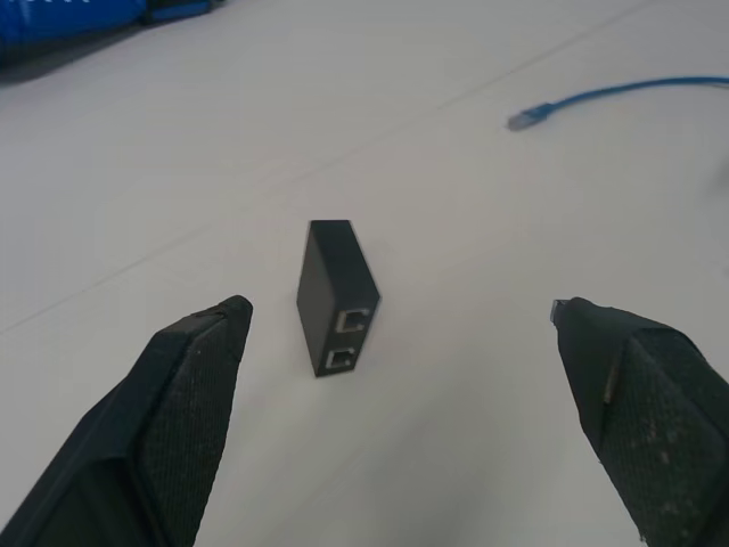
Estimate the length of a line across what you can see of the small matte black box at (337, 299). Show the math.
Real size ≈ 6.3 cm
Edges: (319, 220), (354, 367)
Size in the image = √((354 − 319)² + (367 − 220)²) = 151 px
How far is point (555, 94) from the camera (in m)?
0.355
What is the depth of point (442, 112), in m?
0.332
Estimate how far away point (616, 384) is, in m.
0.075
